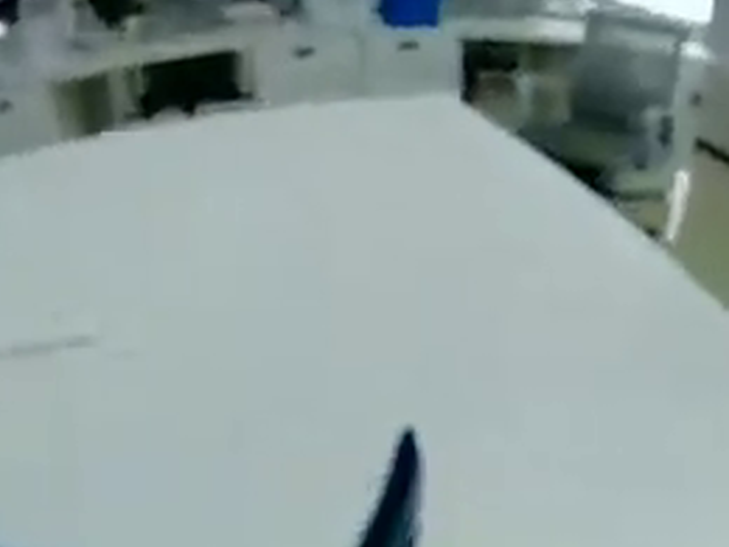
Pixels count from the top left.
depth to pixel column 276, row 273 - 16.9 inches
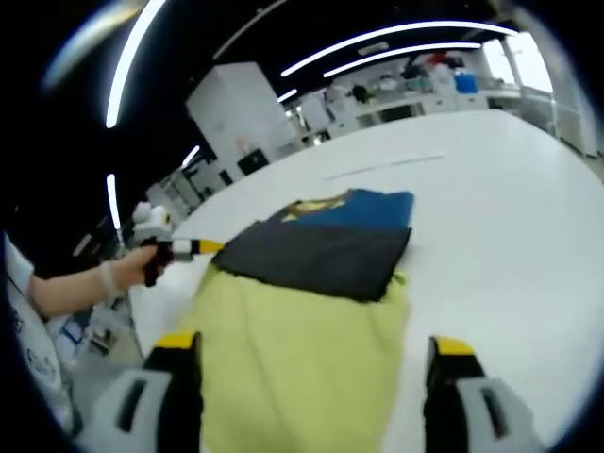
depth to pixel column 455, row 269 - 5.8 inches
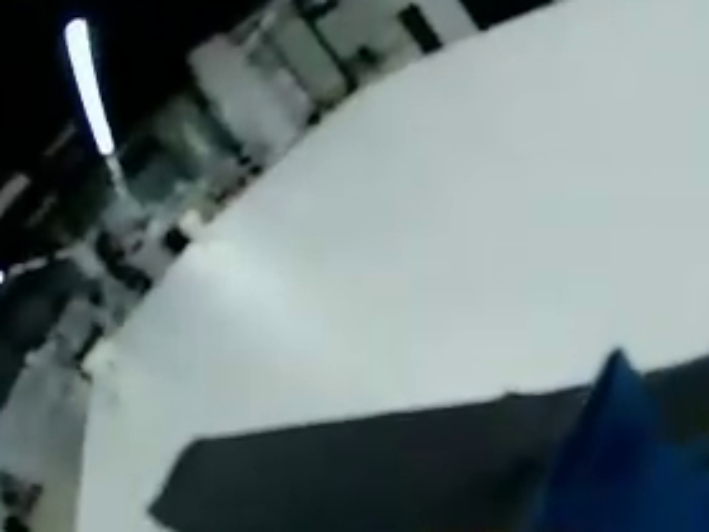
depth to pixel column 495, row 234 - 14.4 inches
